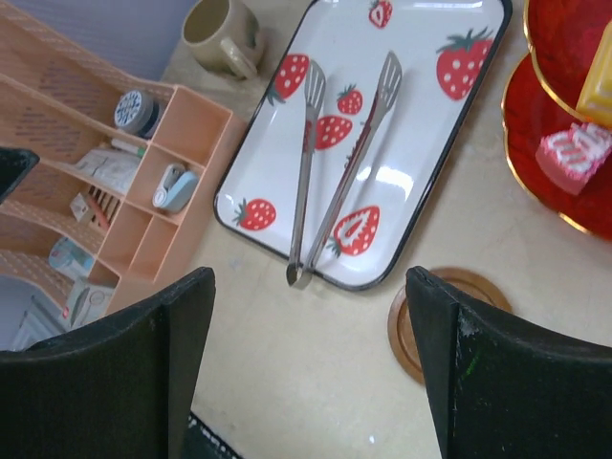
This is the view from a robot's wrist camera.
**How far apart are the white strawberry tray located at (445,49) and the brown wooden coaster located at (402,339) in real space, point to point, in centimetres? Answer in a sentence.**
As the crow flies, the white strawberry tray located at (445,49) to the brown wooden coaster located at (402,339) is 31.3 cm.

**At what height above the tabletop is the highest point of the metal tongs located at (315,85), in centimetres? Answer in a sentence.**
The top of the metal tongs located at (315,85) is 2.7 cm above the tabletop.

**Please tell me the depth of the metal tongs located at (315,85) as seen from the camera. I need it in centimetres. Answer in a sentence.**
From the lens, the metal tongs located at (315,85) are about 48.3 cm away.

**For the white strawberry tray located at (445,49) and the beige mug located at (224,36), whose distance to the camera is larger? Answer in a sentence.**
Measured from the camera, the farther of the white strawberry tray located at (445,49) and the beige mug located at (224,36) is the beige mug.

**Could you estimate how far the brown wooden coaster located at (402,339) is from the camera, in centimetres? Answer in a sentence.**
In this image, the depth of the brown wooden coaster located at (402,339) is roughly 34.8 cm.

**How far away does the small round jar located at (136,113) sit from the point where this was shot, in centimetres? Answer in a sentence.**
The distance between the camera and the small round jar located at (136,113) comes out to 53.6 cm.

